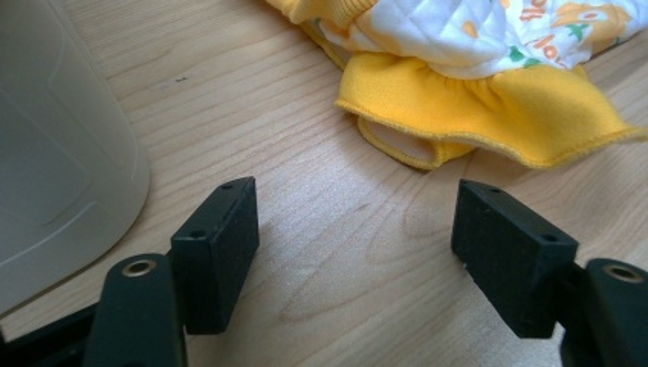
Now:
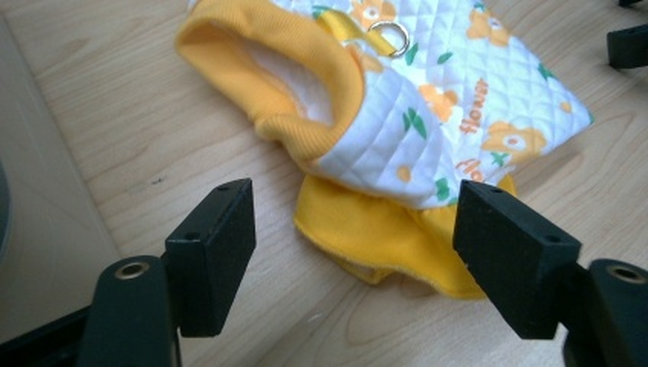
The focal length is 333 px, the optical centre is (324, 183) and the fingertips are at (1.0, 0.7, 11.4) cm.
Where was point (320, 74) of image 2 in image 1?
out of view
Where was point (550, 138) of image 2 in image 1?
[635, 14]
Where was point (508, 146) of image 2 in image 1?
[585, 19]
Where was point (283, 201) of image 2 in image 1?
[322, 97]
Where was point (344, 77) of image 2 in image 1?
out of view
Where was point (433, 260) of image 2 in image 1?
[508, 133]
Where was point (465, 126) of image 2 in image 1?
[526, 15]
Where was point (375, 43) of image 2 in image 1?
out of view
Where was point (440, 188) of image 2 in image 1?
[513, 51]
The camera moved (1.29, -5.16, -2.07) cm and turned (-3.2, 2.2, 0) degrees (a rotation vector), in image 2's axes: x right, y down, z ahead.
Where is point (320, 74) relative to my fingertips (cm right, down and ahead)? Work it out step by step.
Same point in image 1: out of view, so can't triangulate
Estimated depth ~ 14.9 cm
Right of the camera = (x - centre x) * depth / focal length = (320 - 324) * 14.9 / 333 = -0.2 cm
Down from the camera = (y - centre y) * depth / focal length = (74 - 183) * 14.9 / 333 = -4.9 cm
Offset = (right, down, depth) - fingertips = (-0.2, -4.9, 14.9) - (1.0, 0.7, 11.4) = (-1.2, -5.6, 3.5) cm
Would the fingertips close on that exact spot? no
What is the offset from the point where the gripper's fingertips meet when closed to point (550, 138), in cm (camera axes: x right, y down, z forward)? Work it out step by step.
Same point in image 1: (635, 14)
Lens distortion: small
Without the rotation = (635, 14) rotated by (3.2, -2.2, 0) degrees = (621, -4)
Disparity in y = -4 - 138 = -142 px
Pixels from centre = -4 - 183 = -187 px
Depth = (focal length * move down - pixels from centre * move ahead) / disparity = (333 * (-5.16) - (-187) * (-2.07)) / (-142) = (-1718.28 - 387.09) / (-142) = -2105.37 / (-142) = 14.8 cm
Right of the camera ~ 10.2 cm
Down from the camera ~ -2.1 cm
Offset = (right, down, depth) - fingertips = (10.2, -2.1, 14.8) - (1.0, 0.7, 11.4) = (9.2, -2.8, 3.4) cm
Would the fingertips close on that exact spot? no
